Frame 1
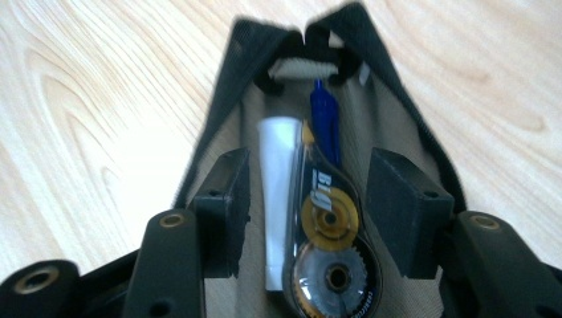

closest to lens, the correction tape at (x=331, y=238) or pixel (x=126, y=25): The correction tape at (x=331, y=238).
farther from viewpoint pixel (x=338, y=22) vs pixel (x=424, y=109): Pixel (x=424, y=109).
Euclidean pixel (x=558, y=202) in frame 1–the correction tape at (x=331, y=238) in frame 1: 13.3 centimetres.
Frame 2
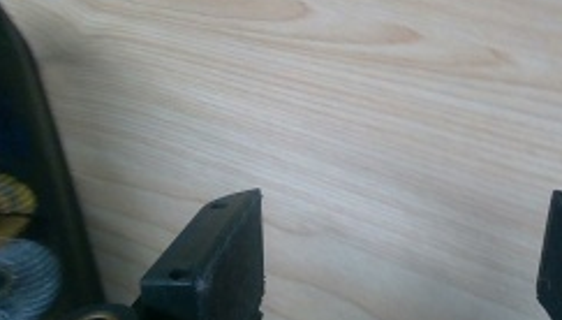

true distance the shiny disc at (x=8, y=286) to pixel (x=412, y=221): 12.1 centimetres.
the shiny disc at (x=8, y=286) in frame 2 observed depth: 15.0 centimetres.
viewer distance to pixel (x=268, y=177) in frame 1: 15.3 centimetres.
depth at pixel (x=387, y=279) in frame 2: 15.1 centimetres.
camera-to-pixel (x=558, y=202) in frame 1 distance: 16.0 centimetres.
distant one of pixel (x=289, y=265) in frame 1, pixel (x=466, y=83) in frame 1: Pixel (x=466, y=83) in frame 1.
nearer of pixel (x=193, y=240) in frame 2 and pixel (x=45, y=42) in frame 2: Pixel (x=193, y=240) in frame 2.
